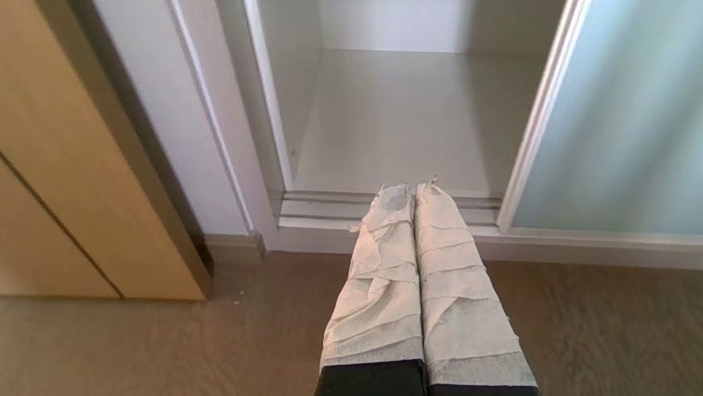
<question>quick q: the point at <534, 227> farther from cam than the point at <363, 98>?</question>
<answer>no</answer>
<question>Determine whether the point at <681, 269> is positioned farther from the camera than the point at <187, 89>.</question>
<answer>yes</answer>
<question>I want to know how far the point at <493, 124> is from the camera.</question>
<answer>roughly 1.017 metres</answer>
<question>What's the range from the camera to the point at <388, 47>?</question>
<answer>roughly 1.210 metres</answer>
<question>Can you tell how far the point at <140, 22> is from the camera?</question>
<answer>roughly 0.514 metres</answer>
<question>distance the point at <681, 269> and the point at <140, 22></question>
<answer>roughly 0.955 metres</answer>
